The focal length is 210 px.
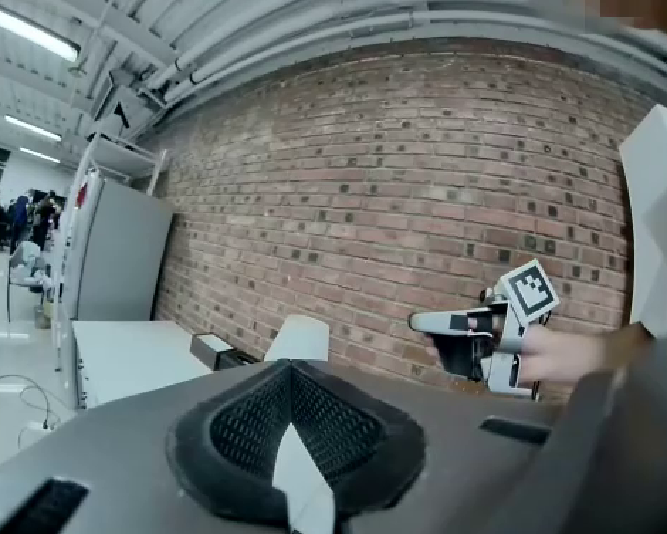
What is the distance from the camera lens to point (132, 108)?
134.7 cm

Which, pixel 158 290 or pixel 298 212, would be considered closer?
pixel 298 212

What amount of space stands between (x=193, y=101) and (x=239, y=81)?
70.4 centimetres

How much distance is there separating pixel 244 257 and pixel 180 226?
27.23 inches

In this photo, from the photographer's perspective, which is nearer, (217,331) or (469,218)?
(469,218)

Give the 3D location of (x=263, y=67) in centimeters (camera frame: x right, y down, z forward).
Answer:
(-45.5, -149.1, 116.4)

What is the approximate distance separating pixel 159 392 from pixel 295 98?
1377 mm

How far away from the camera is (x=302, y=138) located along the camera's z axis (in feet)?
3.09

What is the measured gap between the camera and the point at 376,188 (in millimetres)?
794

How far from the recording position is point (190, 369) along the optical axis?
0.73m

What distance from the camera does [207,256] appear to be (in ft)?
3.50

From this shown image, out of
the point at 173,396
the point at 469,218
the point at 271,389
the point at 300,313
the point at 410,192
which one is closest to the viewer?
the point at 173,396

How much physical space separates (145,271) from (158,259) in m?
0.12

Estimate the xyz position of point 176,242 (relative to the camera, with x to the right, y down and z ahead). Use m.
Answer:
(-1.059, -0.165, 1.205)

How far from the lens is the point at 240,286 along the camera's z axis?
95.7 centimetres

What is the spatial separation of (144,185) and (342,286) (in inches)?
94.62

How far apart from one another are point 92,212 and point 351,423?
1456mm

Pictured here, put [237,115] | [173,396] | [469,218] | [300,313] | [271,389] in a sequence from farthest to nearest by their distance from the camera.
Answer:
1. [237,115]
2. [300,313]
3. [469,218]
4. [271,389]
5. [173,396]

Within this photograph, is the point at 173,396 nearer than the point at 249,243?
Yes

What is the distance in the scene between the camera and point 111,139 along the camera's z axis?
3.101 feet

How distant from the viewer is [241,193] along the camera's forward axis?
3.390ft

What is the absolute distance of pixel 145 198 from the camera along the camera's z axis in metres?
0.95

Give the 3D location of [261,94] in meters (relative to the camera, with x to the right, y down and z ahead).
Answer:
(-0.428, -1.146, 1.113)
